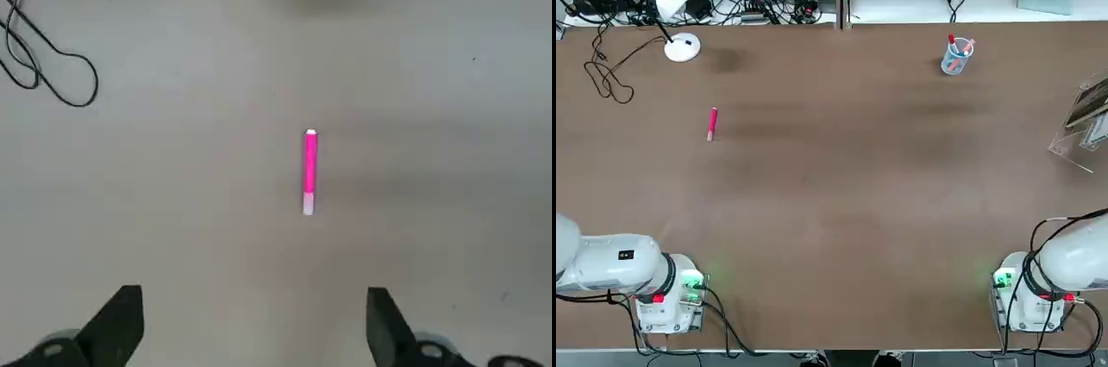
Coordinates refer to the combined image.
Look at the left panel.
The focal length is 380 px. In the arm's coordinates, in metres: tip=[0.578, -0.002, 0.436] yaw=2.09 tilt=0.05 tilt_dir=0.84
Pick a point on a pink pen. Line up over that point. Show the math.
Pink pen: at (309, 171)
Going straight down, the gripper lands at: (272, 152)
Offset right in the picture ≈ 0.056 m
Offset up in the picture ≈ -0.031 m
Picture right, in the arm's axes = (cos(yaw), sin(yaw)) = (cos(2.09), sin(2.09)) = (-0.496, 0.868)
Picture up, in the arm's axes = (-sin(yaw), cos(yaw)) = (-0.868, -0.496)
Move = offset right * picture right + offset up * picture up = 0.056 * (-0.496, 0.868) + (-0.031) * (-0.868, -0.496) = (-0.001, 0.064) m
Target = tip + move = (0.578, -0.002) + (-0.001, 0.064) = (0.577, 0.062) m
Distance to move = sqrt((-0.001)^2 + 0.064^2) = 0.064 m
Lined up before the move (within 0.02 m)? 0.064 >= 0.02, so no
